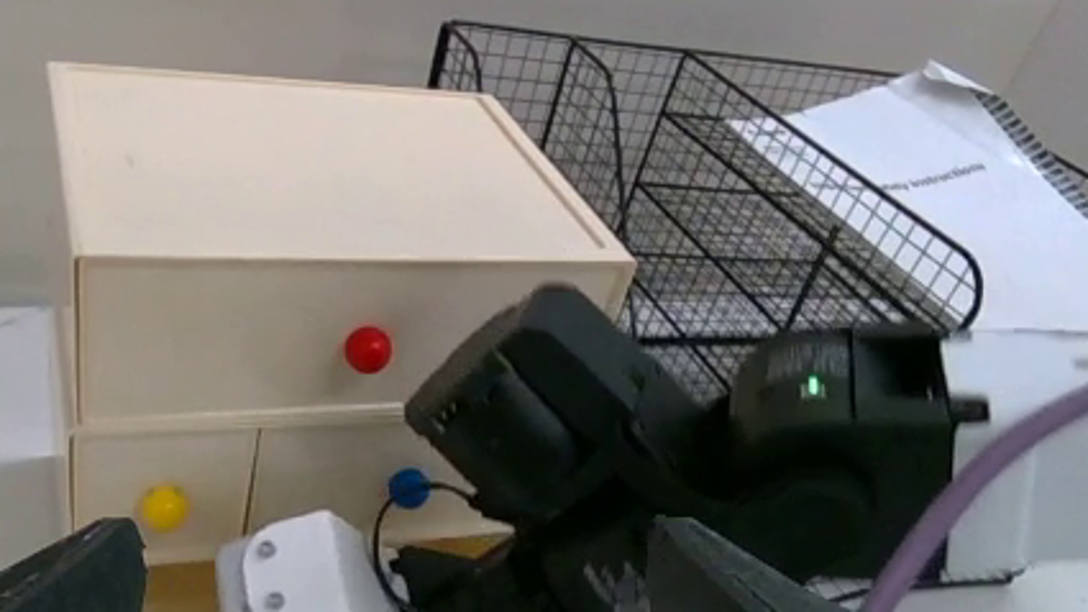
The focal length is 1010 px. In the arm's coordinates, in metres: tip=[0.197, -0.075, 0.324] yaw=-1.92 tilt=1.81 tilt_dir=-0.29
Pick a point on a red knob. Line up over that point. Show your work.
Red knob: at (364, 344)
Going straight down, the gripper lands: below the picture
Error right in the picture ≈ 0.004 m
Error up in the picture ≈ 0.229 m
Picture right, in the arm's axes = (cos(yaw), sin(yaw)) = (cos(-1.92), sin(-1.92)) = (-0.342, -0.940)
Picture up, in the arm's axes = (-sin(yaw), cos(yaw)) = (0.940, -0.342)
Move = error right * picture right + error up * picture up = 0.004 * (-0.342, -0.940) + 0.229 * (0.940, -0.342) = (0.214, -0.082) m
New position = tip + move = (0.197, -0.075) + (0.214, -0.082) = (0.411, -0.157) m
Length of the move = sqrt(0.214^2 + (-0.082)^2) = 0.229 m
Lined up before moving (within 0.02 m)? 0.229 >= 0.02, so no
